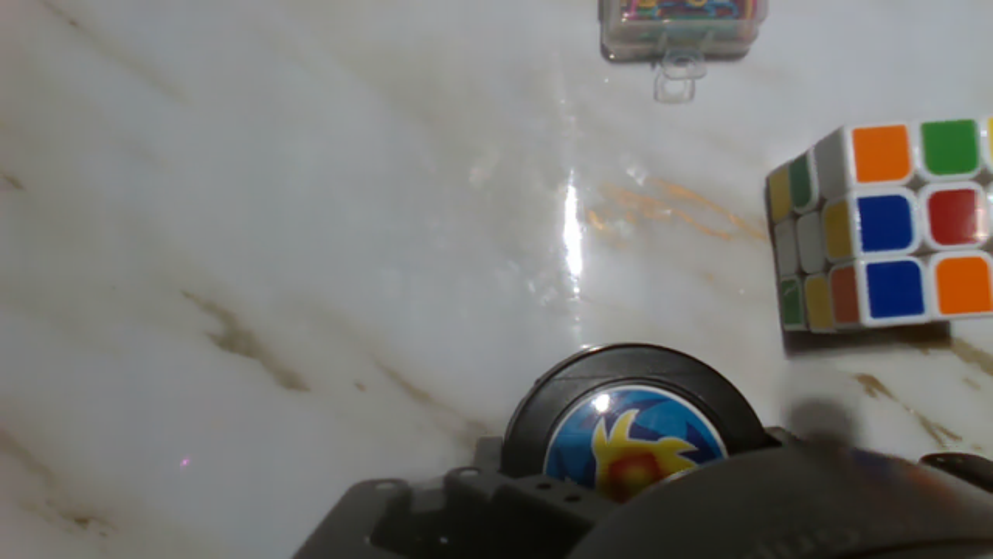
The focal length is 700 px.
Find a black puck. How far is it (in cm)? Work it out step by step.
Position in the image: (632, 413)
Endpoints: (502, 466), (724, 379)
Size in the image = sqrt((724 - 502)^2 + (466 - 379)^2) = 238 px
Real size: about 6.2 cm
Depth = focal length * real size / size in the image = 700 * 6.2 / 238 = 18.2 cm
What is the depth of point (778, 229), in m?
0.23
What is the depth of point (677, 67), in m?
0.25
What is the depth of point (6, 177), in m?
0.26
